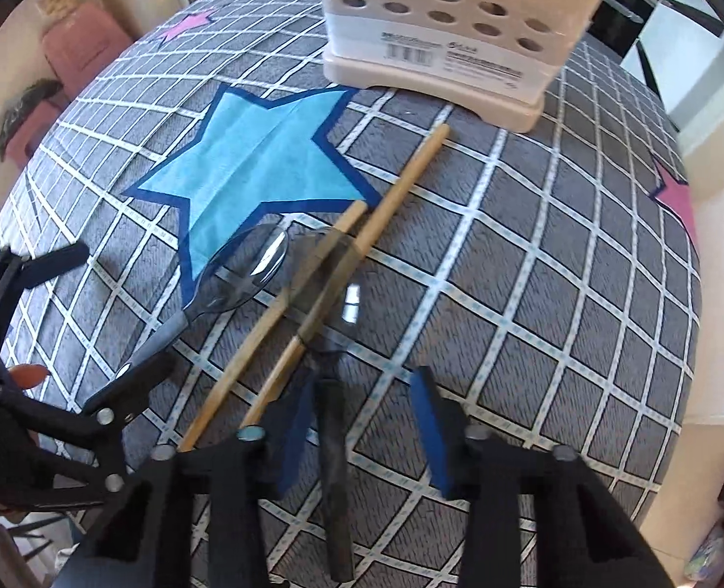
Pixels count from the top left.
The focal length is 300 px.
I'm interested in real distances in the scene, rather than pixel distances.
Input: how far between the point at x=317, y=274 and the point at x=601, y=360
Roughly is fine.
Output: 16 centimetres.
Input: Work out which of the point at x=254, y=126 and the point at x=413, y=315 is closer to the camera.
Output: The point at x=413, y=315.
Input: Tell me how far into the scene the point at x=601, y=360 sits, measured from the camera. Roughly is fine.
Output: 12 centimetres.
